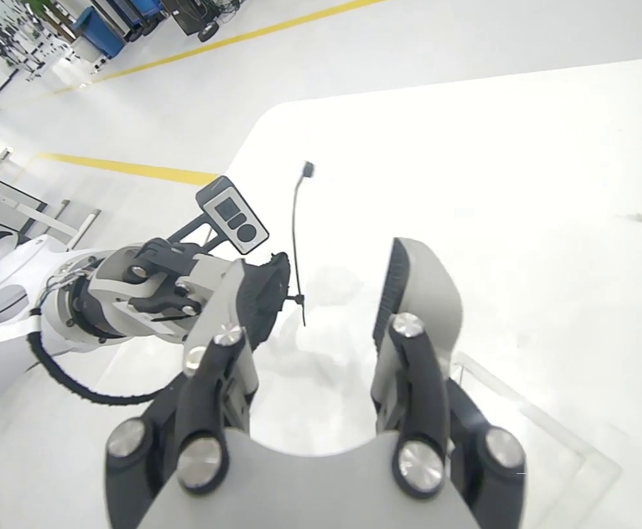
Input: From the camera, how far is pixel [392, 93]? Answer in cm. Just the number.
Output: 43.2
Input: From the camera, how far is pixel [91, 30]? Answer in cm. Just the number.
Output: 382.2
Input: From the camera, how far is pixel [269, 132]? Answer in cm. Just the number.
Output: 52.6
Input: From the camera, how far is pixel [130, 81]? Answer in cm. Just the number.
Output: 343.9
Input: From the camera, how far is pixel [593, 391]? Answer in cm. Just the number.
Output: 20.5
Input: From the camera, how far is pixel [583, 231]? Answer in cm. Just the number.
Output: 25.0
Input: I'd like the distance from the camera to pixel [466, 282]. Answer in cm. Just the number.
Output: 26.9
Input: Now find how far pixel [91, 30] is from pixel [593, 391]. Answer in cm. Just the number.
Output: 593.2
